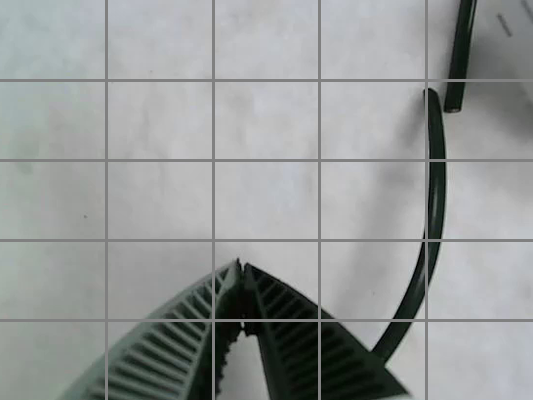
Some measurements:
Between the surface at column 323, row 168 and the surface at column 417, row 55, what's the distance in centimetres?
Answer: 4.8cm
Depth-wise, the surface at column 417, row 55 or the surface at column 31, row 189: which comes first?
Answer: The surface at column 417, row 55
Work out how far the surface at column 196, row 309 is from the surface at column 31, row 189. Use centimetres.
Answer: 10.2cm
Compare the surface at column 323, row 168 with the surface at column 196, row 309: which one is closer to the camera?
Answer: The surface at column 196, row 309
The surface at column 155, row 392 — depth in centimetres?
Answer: 8.2cm
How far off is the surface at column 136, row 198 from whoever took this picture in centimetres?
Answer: 16.1cm
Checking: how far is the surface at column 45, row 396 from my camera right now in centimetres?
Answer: 15.6cm
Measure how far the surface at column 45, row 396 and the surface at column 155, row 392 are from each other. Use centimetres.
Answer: 9.9cm
